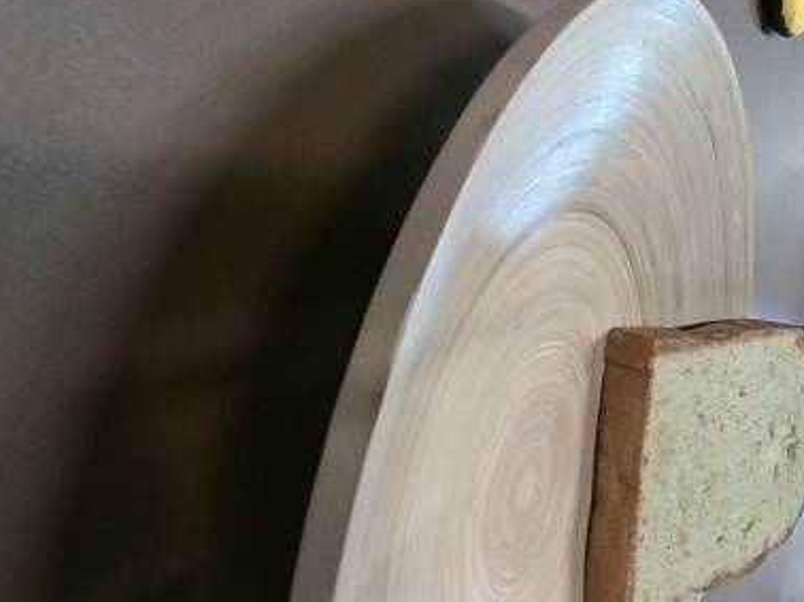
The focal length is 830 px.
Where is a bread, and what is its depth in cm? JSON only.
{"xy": [707, 422], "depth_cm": 30.7}
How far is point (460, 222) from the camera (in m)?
0.149
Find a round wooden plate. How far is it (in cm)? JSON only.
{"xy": [585, 203], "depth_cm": 24.2}
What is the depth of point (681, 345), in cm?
28.7
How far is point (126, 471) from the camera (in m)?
0.144
